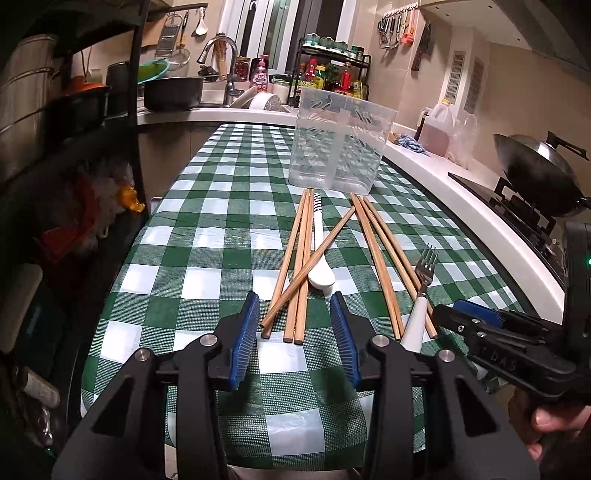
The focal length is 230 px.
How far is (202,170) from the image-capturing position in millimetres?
341

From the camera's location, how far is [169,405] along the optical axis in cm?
9.0

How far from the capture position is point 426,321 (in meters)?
0.170

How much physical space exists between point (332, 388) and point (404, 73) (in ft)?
3.651

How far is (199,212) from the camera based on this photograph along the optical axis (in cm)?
24.6

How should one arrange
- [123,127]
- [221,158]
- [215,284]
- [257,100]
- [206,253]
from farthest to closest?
[257,100], [123,127], [221,158], [206,253], [215,284]

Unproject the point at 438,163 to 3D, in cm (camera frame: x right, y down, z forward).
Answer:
(45.1, -24.4, 58.8)

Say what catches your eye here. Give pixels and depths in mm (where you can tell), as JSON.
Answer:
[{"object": "white spoon", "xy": [322, 276], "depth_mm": 184}, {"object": "wok", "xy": [536, 174]}, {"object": "white-handled fork", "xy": [421, 292], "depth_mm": 191}, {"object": "black shelf rack", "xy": [133, 117], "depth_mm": 543}, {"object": "green checked tablecloth", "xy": [207, 259], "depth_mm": 193}, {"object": "oil jug", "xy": [438, 129], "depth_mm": 697}]

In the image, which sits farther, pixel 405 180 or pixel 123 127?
pixel 123 127

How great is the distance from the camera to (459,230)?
0.336 meters

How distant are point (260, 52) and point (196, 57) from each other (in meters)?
0.382

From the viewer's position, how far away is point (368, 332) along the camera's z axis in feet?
0.272

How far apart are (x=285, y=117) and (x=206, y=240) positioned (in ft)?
2.097

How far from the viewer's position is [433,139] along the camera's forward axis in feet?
2.388

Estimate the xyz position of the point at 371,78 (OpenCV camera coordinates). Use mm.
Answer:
(413, -884, 961)

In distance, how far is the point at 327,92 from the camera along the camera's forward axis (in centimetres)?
25.4

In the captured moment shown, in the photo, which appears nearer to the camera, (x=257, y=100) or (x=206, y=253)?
(x=206, y=253)

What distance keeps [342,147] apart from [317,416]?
12.89 inches
